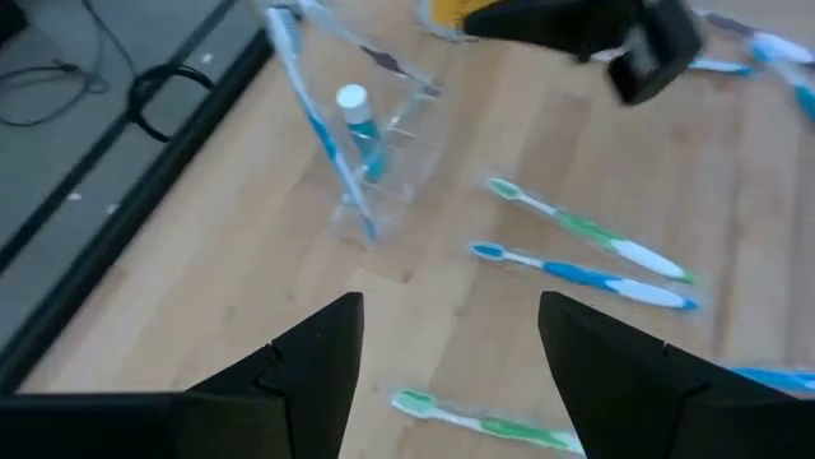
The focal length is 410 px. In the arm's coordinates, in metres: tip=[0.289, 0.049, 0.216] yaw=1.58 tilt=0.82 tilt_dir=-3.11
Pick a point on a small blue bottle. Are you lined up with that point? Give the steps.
Small blue bottle: pixel (352, 94)
Going straight down, the gripper lands at: (431, 395)
Offset right in the image ≈ -0.057 m
Offset up in the image ≈ 0.199 m
Image right, in the arm's axes = (cos(yaw), sin(yaw)) = (cos(1.58), sin(1.58)) = (-0.009, 1.000)
Image up, in the arm's axes = (-sin(yaw), cos(yaw)) = (-1.000, -0.009)
Move = offset right × image right + offset up × image up = -0.057 × (-0.009, 1.000) + 0.199 × (-1.000, -0.009) = (-0.198, -0.059) m
Target = tip + move = (0.289, 0.049) + (-0.198, -0.059) = (0.091, -0.010) m
Length of the move = √((-0.198)² + (-0.059)²) = 0.207 m
Lined up (within 0.02 m)? 0.207 ≥ 0.02, so no
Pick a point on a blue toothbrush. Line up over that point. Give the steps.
Blue toothbrush: pixel (627, 287)
Going straight down, the gripper lands at: (431, 395)
Offset right in the image ≈ 0.155 m
Offset up in the image ≈ 0.077 m
Image right, in the arm's axes = (cos(yaw), sin(yaw)) = (cos(1.58), sin(1.58)) = (-0.009, 1.000)
Image up, in the arm's axes = (-sin(yaw), cos(yaw)) = (-1.000, -0.009)
Move = offset right × image right + offset up × image up = 0.155 × (-0.009, 1.000) + 0.077 × (-1.000, -0.009) = (-0.078, 0.154) m
Target = tip + move = (0.289, 0.049) + (-0.078, 0.154) = (0.211, 0.203) m
Length of the move = √((-0.078)² + 0.154²) = 0.173 m
Lined up already (within 0.02 m)? 0.173 ≥ 0.02, so no
